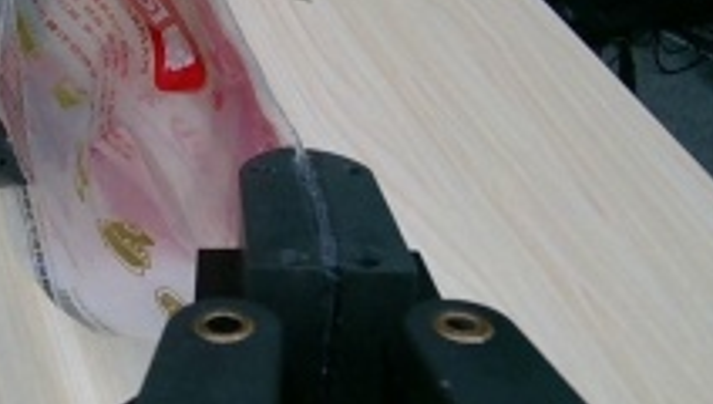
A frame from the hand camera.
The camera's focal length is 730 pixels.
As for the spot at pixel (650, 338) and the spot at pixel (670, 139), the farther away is the spot at pixel (670, 139).
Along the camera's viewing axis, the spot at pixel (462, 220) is 455 millimeters out.
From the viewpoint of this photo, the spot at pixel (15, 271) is 336 millimeters away.
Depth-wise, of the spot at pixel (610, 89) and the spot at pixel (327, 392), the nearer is the spot at pixel (327, 392).
